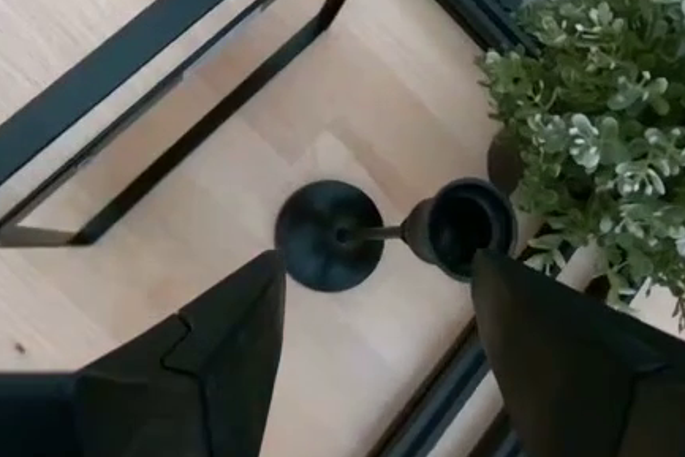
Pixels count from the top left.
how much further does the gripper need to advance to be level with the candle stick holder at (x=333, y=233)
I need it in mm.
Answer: 184
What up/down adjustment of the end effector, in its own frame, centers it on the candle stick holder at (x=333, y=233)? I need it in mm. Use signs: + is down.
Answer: 82
